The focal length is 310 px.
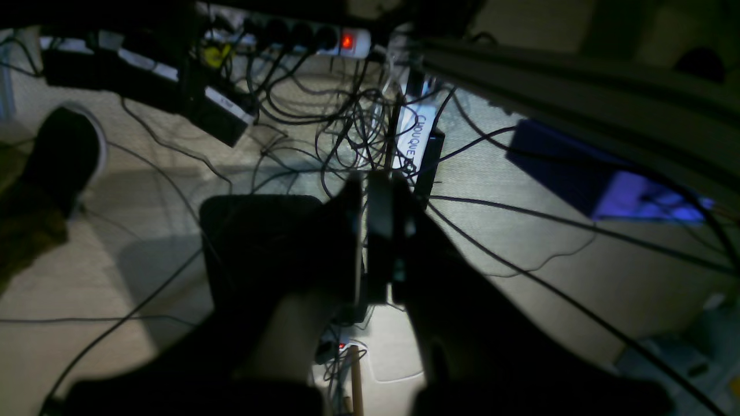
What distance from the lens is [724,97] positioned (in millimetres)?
162

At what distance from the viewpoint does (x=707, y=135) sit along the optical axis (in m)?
0.163
